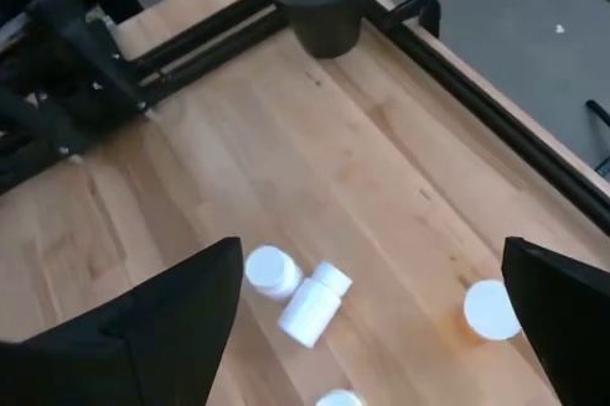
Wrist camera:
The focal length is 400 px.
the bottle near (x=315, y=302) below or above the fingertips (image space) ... below
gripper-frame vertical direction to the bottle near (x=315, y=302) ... down
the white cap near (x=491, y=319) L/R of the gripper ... right
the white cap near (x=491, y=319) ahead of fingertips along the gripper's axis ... 0.150 m
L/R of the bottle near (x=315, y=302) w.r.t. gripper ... left
